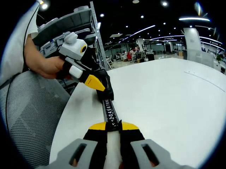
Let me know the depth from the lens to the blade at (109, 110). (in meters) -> 0.154 m
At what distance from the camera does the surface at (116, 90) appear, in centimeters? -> 25.5 cm
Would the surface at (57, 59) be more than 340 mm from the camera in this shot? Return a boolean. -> False
